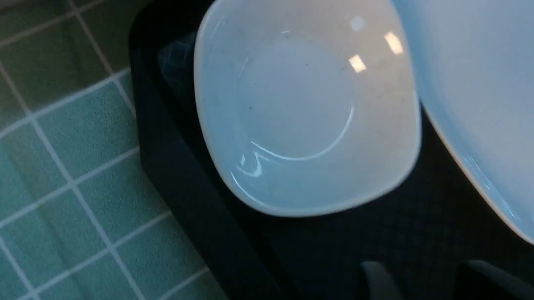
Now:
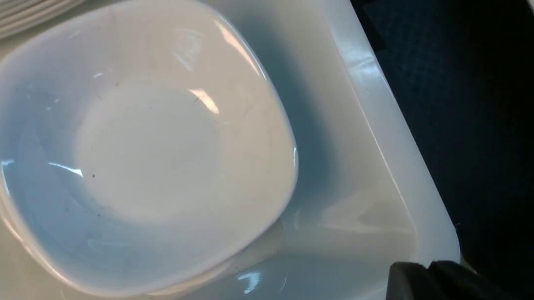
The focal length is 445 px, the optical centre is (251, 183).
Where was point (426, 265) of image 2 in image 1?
on the gripper
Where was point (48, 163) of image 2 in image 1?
moved
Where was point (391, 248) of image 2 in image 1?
out of view
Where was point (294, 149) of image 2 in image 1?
moved
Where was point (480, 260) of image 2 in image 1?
out of view
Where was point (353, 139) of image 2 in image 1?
out of view
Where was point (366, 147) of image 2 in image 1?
out of view
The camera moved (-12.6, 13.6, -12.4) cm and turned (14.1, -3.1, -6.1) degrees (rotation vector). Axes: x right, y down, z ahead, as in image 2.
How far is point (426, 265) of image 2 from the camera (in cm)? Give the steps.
Match in image 1: it moves with the camera, so can't triangulate
Estimated depth ≈ 20.4 cm
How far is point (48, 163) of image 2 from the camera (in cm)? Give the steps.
Match in image 1: it moved, so can't triangulate
Estimated depth ≈ 20.7 cm
